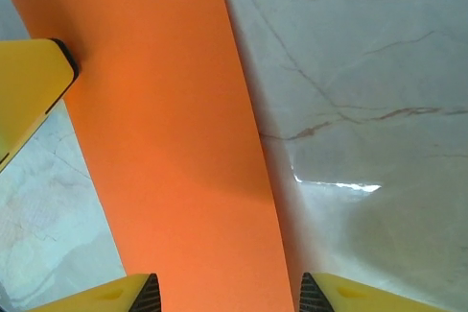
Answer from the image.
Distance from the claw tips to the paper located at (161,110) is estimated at 0.059 m.
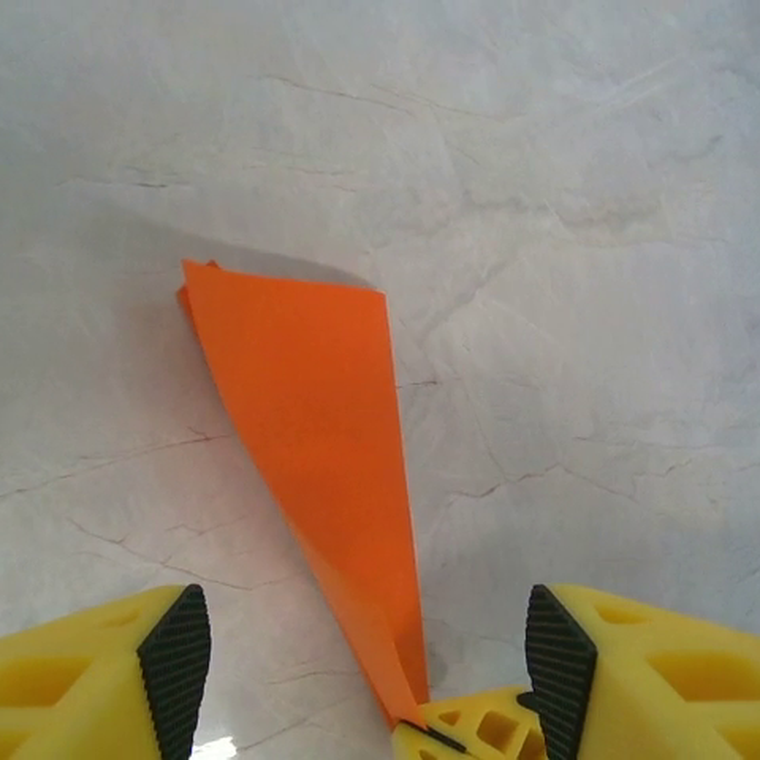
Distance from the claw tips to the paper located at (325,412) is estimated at 0.128 m.
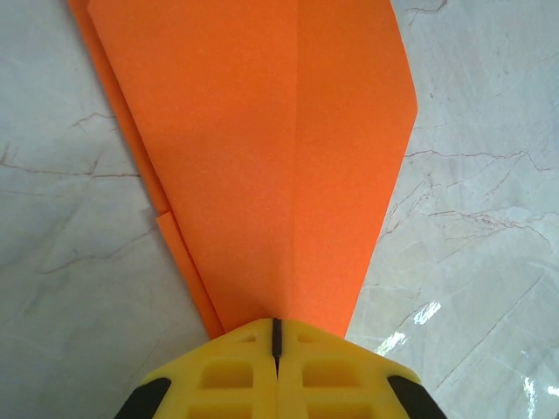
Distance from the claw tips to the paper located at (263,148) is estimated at 0.052 m.
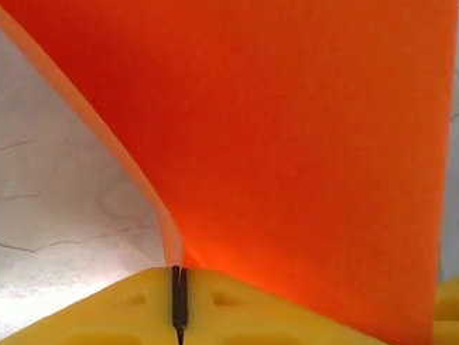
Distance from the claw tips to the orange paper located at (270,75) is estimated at 0.043 m.
